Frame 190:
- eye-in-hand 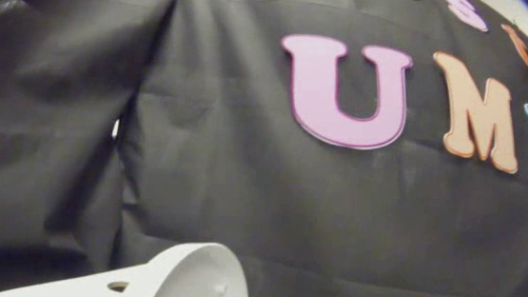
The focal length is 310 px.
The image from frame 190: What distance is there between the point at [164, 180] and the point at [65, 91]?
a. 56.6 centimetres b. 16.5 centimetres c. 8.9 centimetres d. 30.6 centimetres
d. 30.6 centimetres

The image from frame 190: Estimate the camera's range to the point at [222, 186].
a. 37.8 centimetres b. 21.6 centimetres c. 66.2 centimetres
c. 66.2 centimetres

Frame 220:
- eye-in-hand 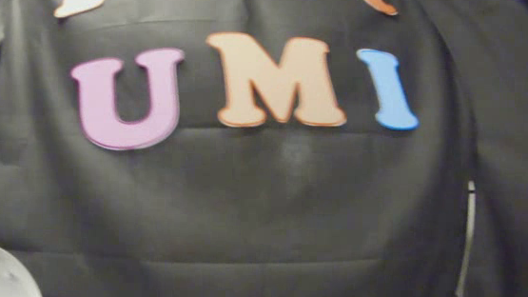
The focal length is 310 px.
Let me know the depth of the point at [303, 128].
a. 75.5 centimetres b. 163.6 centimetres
a. 75.5 centimetres

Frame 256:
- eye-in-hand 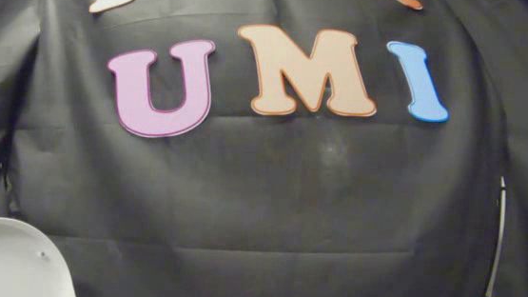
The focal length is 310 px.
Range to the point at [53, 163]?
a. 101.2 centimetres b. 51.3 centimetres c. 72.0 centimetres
c. 72.0 centimetres

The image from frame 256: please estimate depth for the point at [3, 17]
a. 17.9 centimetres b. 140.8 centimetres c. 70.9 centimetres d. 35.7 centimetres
c. 70.9 centimetres

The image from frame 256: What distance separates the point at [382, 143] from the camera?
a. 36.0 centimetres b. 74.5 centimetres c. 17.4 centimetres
b. 74.5 centimetres

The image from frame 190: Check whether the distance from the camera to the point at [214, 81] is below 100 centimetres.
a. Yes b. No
a. Yes

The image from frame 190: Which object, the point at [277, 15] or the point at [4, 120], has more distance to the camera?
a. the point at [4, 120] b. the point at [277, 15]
b. the point at [277, 15]

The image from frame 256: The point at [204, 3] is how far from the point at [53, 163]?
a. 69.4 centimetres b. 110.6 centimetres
a. 69.4 centimetres

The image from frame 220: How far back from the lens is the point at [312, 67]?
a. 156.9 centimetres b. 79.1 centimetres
b. 79.1 centimetres

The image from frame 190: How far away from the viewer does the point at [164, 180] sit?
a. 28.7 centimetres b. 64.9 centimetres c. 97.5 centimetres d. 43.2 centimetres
b. 64.9 centimetres

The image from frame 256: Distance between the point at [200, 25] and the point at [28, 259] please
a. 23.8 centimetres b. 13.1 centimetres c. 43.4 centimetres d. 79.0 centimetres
d. 79.0 centimetres

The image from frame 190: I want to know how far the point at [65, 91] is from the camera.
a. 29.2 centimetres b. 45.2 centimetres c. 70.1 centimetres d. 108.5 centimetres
b. 45.2 centimetres

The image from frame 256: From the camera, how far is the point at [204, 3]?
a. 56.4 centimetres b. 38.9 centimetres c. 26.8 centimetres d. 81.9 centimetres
d. 81.9 centimetres

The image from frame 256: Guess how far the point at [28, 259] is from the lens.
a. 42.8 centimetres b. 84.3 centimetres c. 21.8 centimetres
a. 42.8 centimetres

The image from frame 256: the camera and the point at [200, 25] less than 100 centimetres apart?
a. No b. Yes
b. Yes

